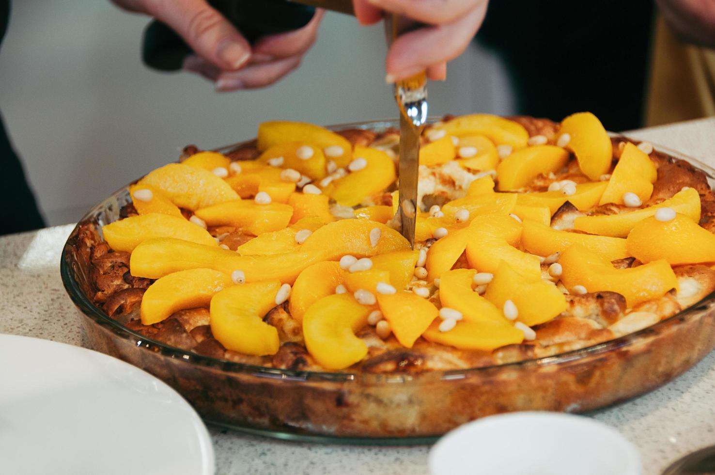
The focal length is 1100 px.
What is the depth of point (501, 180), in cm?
49.9
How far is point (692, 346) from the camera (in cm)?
37.2
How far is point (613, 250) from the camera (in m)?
0.418
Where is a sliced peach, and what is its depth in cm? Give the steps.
Location: (214, 259)
Edges: (132, 256), (322, 259)
Span in pixels = √((322 - 132)² + (259 - 256)²) = 190 px
Real span ≈ 7.2 cm
Depth = focal length × real span / span in pixels = 1100 × 7.2 / 190 = 41.7 cm
